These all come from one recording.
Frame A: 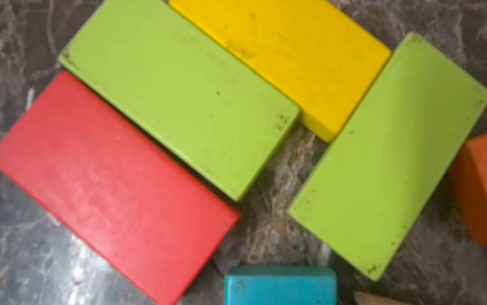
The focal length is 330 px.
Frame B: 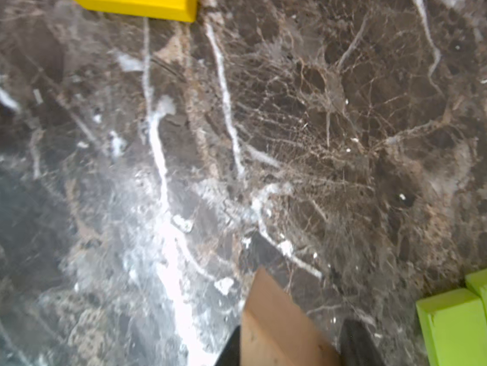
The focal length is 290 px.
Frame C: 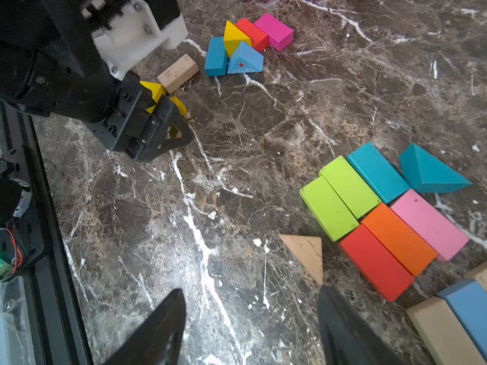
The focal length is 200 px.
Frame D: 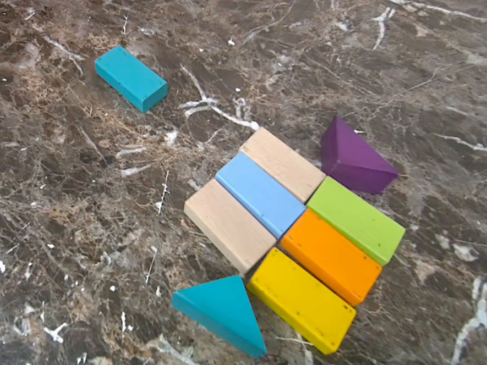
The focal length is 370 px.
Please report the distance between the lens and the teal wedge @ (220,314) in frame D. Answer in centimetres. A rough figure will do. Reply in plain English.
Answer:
The camera's distance to the teal wedge @ (220,314) in frame D comes out to 21 centimetres.
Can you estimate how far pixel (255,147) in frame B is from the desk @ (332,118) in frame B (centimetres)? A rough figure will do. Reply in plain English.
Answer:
The distance of the desk @ (332,118) in frame B from pixel (255,147) in frame B is about 5 centimetres.
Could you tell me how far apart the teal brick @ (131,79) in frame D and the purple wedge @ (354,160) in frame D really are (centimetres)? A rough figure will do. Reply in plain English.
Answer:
The real-world distance between the teal brick @ (131,79) in frame D and the purple wedge @ (354,160) in frame D is approximately 18 centimetres.
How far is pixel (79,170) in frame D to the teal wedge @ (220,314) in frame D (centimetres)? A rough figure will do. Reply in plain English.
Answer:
The segment joining pixel (79,170) in frame D and the teal wedge @ (220,314) in frame D has a length of 14 centimetres.
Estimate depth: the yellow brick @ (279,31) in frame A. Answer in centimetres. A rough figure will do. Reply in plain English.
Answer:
The z-distance from the camera to the yellow brick @ (279,31) in frame A is 10 centimetres.
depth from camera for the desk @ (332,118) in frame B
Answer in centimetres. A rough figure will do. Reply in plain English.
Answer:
The photo places the desk @ (332,118) in frame B at a depth of 15 centimetres.
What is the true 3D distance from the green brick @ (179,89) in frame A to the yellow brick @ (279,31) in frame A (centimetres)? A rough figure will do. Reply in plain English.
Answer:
distance from the green brick @ (179,89) in frame A to the yellow brick @ (279,31) in frame A is roughly 3 centimetres
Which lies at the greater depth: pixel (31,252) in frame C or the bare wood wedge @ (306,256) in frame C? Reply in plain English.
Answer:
Comparing pixel (31,252) in frame C with the bare wood wedge @ (306,256) in frame C, the object at greater depth is pixel (31,252) in frame C.
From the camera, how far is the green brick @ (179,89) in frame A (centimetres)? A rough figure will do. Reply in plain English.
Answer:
The scene depth at the green brick @ (179,89) in frame A is 9 centimetres.
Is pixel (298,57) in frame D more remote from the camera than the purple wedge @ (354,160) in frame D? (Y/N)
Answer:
Y
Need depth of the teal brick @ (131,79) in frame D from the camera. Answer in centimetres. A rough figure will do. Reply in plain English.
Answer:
The distance from the camera to the teal brick @ (131,79) in frame D is 29 centimetres.
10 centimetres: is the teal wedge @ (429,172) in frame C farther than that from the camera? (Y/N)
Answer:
Y
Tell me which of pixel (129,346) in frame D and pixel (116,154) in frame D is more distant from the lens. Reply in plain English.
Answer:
Of pixel (129,346) in frame D and pixel (116,154) in frame D, the camera is farther from pixel (116,154) in frame D.
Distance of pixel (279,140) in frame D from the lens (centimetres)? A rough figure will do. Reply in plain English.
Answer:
The z-distance from the camera to pixel (279,140) in frame D is 30 centimetres.
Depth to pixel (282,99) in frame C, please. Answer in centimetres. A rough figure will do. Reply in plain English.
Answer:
Pixel (282,99) in frame C appears at a camera distance of 28 centimetres.
